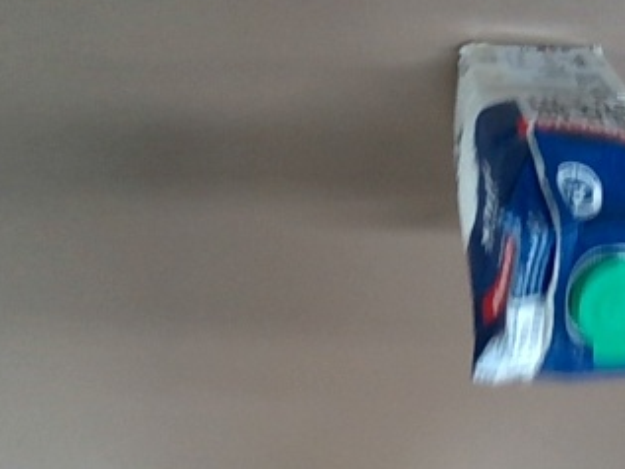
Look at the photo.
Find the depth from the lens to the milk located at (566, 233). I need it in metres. 0.234
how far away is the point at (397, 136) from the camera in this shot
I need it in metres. 0.433
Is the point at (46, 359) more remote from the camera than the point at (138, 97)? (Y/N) Y
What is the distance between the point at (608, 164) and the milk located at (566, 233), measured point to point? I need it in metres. 0.035
